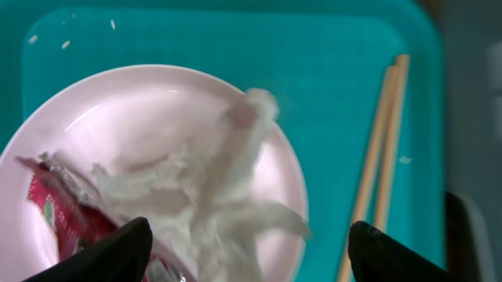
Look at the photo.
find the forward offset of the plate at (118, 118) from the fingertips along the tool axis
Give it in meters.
0.079 m.
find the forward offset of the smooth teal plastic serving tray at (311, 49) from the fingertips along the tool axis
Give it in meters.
0.130 m.
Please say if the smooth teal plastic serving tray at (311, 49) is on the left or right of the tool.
Right.
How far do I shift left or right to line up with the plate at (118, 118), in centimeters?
Left by 8.4 cm.
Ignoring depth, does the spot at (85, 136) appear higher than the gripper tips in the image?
Yes.
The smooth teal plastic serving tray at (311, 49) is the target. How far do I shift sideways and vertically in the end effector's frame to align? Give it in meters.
Right by 0.044 m; up by 0.050 m.
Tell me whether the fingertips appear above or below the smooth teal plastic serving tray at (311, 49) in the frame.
Below.
